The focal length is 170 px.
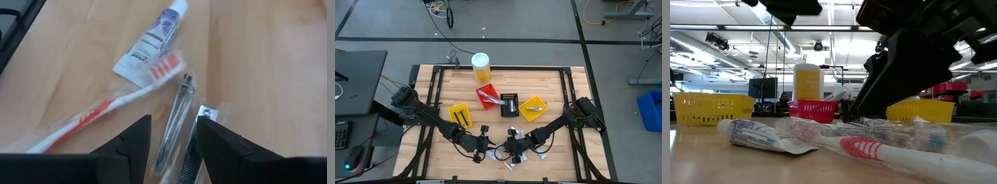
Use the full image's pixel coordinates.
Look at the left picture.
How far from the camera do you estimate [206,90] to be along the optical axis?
0.152m

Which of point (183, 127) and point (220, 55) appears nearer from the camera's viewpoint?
point (183, 127)

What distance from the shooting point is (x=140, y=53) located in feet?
0.516

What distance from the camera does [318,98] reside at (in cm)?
15.0

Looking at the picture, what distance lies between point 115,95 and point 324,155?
17.7 centimetres

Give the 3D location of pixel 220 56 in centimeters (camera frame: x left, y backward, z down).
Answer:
(-5.9, -16.7, -3.7)

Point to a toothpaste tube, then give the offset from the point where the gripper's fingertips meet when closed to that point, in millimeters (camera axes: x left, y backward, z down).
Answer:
(153, 38), offset (19, -50, -71)

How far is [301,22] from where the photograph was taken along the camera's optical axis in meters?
0.188

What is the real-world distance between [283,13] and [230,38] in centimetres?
8.1

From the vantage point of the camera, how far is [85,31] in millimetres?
179

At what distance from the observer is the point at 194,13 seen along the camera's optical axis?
0.626 feet

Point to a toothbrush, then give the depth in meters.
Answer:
(97, 115), 0.140 meters

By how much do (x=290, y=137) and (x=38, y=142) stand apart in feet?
0.668

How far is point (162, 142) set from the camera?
0.437ft

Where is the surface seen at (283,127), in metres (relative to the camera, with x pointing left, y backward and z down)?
(-0.102, -0.140, 0.029)

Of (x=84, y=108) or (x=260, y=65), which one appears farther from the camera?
(x=260, y=65)

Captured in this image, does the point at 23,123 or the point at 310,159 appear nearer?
the point at 310,159

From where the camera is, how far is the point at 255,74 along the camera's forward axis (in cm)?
15.9
